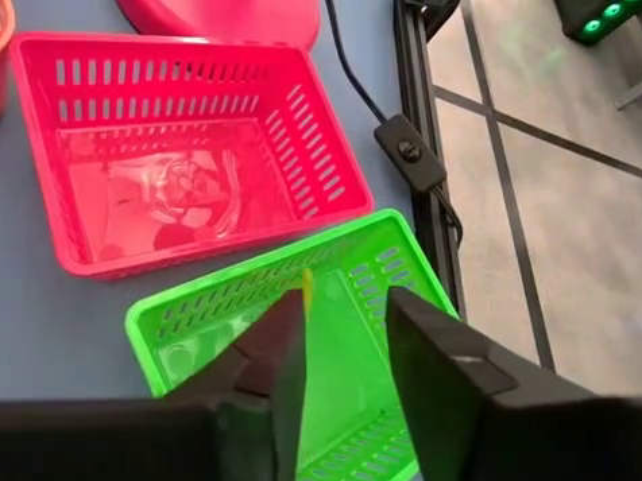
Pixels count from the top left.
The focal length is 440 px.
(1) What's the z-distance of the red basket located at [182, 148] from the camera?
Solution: The range from the camera to the red basket located at [182, 148] is 25.8 centimeters.
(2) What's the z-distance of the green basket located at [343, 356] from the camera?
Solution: The range from the camera to the green basket located at [343, 356] is 25.6 centimeters.
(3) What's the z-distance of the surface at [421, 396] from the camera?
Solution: The range from the camera to the surface at [421, 396] is 8.2 centimeters.
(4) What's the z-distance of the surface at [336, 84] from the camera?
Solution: The range from the camera to the surface at [336, 84] is 34.8 centimeters.
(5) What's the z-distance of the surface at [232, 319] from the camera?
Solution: The range from the camera to the surface at [232, 319] is 23.3 centimeters.
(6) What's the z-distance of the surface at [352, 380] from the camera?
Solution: The range from the camera to the surface at [352, 380] is 25.3 centimeters.
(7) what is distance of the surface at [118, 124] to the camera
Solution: Relative to the camera, the surface at [118, 124] sits at a depth of 24.2 centimeters.
